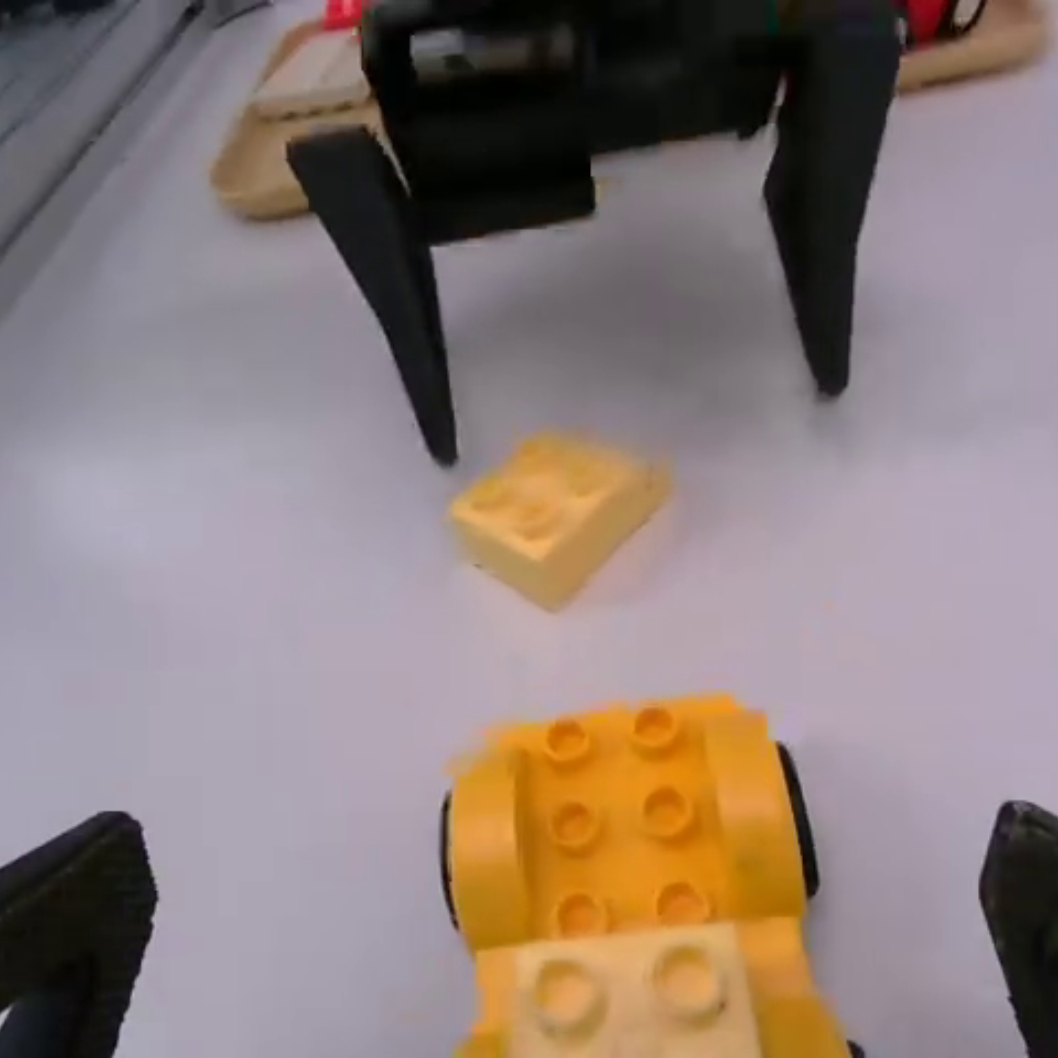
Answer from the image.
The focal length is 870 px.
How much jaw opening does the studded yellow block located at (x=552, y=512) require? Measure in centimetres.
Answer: 4.2 cm, roughly.
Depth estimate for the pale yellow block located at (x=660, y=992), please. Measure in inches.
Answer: 4.3 in or so.
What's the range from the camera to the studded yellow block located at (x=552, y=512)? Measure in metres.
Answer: Depth: 0.202 m.
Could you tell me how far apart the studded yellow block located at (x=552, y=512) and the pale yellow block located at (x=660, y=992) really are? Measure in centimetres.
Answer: Looks like 11.4 cm.
